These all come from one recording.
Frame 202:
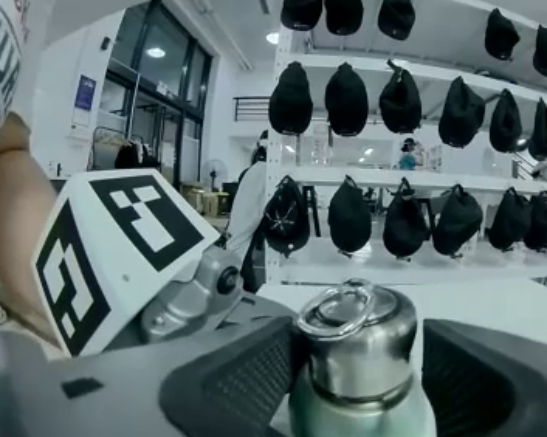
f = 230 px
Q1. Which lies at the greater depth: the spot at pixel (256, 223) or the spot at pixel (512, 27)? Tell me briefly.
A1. The spot at pixel (256, 223), I'd say.

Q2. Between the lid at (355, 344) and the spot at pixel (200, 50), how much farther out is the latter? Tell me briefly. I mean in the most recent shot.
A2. Around 4986 millimetres, I think.

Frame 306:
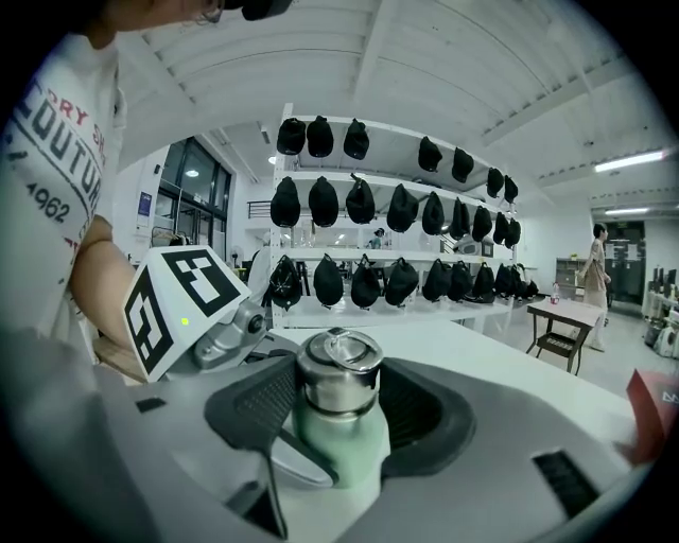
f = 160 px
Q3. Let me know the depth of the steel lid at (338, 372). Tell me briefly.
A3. I'd say 89 millimetres.

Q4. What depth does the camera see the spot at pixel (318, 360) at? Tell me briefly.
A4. 97 millimetres or so.

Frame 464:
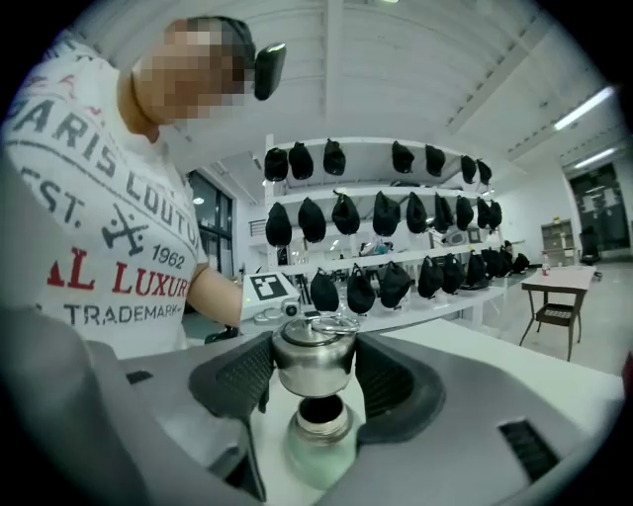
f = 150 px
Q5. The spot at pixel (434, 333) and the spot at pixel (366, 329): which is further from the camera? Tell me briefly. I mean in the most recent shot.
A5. The spot at pixel (366, 329) is further away.

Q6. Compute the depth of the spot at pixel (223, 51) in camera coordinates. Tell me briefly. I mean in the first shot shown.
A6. It's about 5304 millimetres away.

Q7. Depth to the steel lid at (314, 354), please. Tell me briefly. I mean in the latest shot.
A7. Approximately 87 millimetres.

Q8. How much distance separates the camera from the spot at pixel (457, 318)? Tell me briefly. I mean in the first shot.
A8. The camera is 268 millimetres from the spot at pixel (457, 318).

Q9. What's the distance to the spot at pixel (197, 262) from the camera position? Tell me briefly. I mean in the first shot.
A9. Depth: 132 millimetres.

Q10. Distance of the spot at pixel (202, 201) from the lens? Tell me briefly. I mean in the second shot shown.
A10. 3378 millimetres from the camera.

